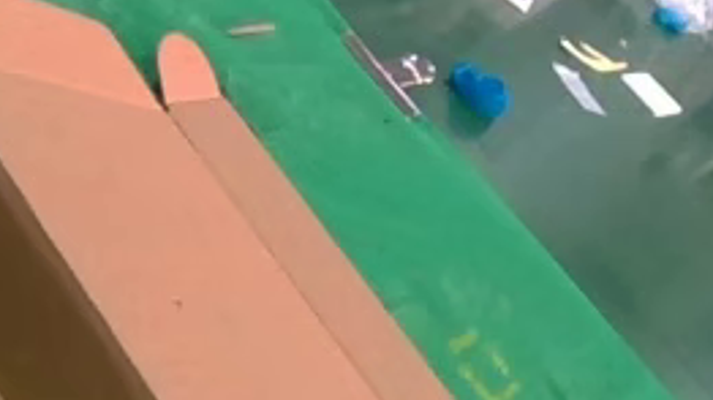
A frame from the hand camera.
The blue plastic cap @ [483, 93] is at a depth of 259.8 cm.
